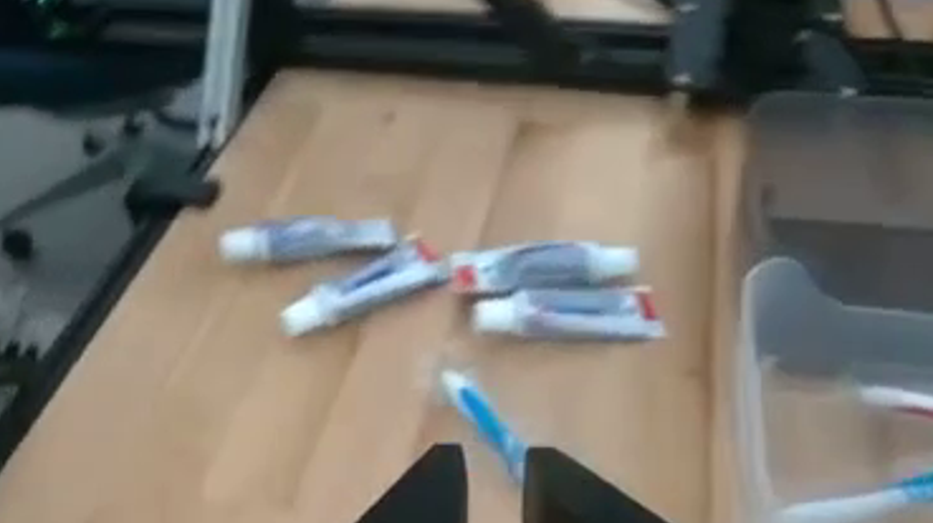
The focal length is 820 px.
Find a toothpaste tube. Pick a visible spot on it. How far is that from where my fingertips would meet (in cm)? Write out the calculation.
Where the fingertips would meet: pixel (515, 470), depth ≈ 10.9 cm
Toothpaste tube: pixel (405, 269), depth ≈ 43.8 cm
Ahead = object depth - fingertip depth = 43.8 - 10.9 = 32.9 cm
Right of the fingertips ≈ -2.7 cm
Down from the fingertips ≈ -5.2 cm
Total distance = √(ahead² + right² + down²) = √(32.9² + (-2.7)² + (-5.2)²) = 33.4 cm
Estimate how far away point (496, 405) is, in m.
0.390
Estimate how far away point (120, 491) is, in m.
0.374
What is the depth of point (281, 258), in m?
0.458
